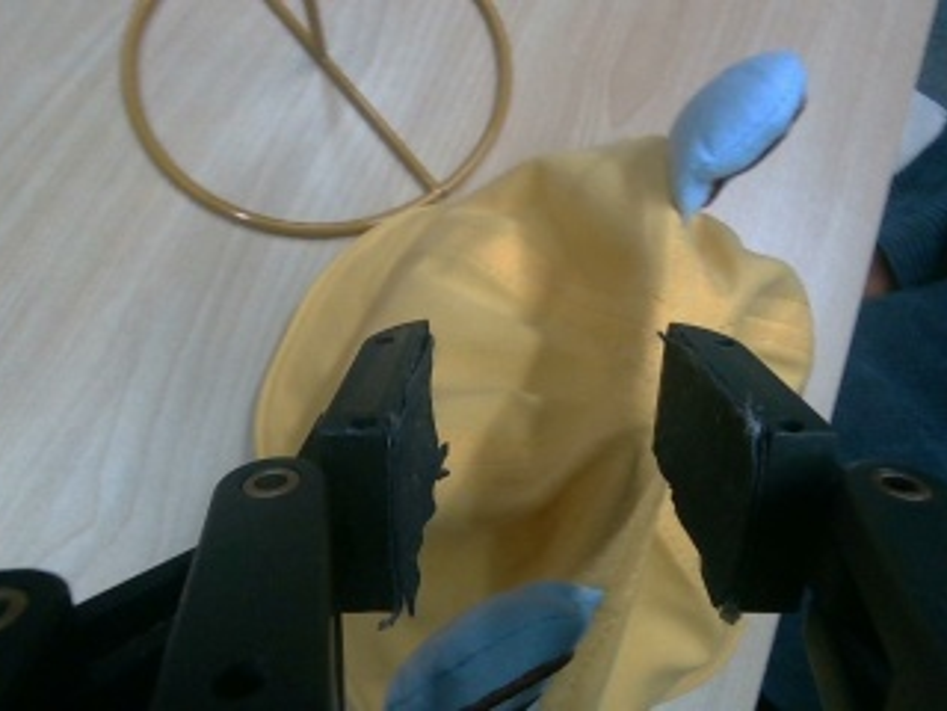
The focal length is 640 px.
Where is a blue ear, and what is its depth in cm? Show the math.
Position in the image: (738, 114)
Opposite edges: (702, 93), (757, 156)
Size in pixels = √((757 − 702)² + (156 − 93)²) = 84 px
True size ≈ 1.7 cm
Distance = focal length × true size ÷ size in pixels = 640 × 1.7 ÷ 84 = 13.0 cm
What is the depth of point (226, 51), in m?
0.270
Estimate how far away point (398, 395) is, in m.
0.084
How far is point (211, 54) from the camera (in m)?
0.269
